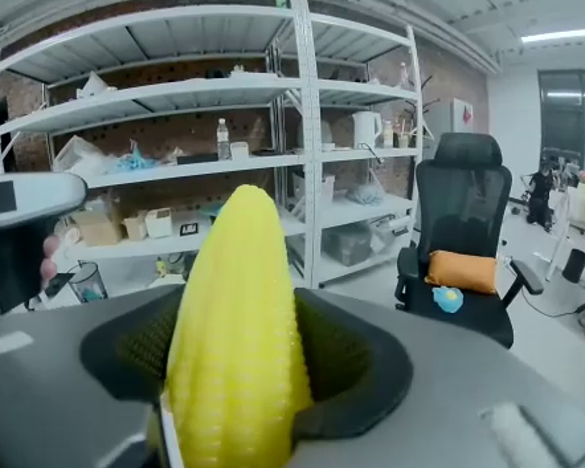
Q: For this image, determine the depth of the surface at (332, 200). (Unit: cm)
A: From the viewpoint of this photo, the surface at (332, 200) is 158.4 cm away.
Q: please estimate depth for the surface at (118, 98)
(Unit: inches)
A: Relative to the camera, the surface at (118, 98) sits at a depth of 21.3 in.
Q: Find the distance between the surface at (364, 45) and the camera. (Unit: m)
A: The depth of the surface at (364, 45) is 1.079 m.
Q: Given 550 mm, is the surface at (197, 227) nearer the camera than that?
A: no
